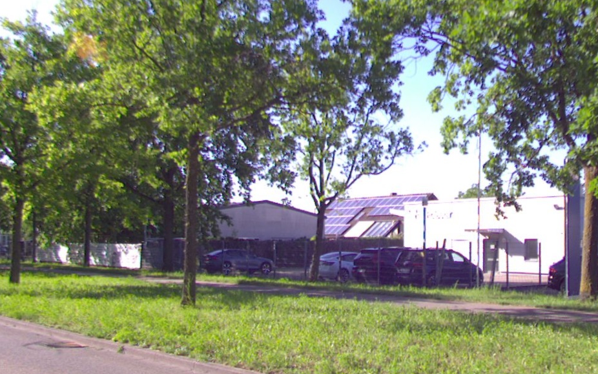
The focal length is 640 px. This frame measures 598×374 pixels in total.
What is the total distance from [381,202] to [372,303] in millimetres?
53476

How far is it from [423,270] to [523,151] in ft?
19.9

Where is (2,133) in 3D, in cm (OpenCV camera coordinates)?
(-915, -158, 2195)

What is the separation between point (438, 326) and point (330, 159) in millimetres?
7569

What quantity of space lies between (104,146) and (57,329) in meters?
13.9

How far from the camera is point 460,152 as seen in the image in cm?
1942

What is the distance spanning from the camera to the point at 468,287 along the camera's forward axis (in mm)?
24868

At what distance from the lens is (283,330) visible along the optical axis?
10.7 m

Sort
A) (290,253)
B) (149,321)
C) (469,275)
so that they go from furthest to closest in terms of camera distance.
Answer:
1. (290,253)
2. (469,275)
3. (149,321)

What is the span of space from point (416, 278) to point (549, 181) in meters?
6.69

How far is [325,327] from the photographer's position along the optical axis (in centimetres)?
1040

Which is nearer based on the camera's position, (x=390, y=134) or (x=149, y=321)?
(x=149, y=321)

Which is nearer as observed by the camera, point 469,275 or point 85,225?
point 469,275

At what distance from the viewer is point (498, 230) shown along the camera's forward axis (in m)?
38.2

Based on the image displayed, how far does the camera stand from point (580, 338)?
29.3ft

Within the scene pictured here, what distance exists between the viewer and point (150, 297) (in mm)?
18053

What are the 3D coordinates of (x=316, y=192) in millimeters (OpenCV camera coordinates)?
(752, 227, 25259)

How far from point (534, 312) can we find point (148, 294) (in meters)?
11.2

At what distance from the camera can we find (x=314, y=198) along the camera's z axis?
25.9m

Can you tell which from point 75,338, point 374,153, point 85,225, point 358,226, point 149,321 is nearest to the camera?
point 75,338

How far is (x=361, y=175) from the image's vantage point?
78.4ft

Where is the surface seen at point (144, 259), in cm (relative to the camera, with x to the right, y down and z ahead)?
(-998, 468, 4409)

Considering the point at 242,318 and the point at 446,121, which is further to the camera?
the point at 446,121
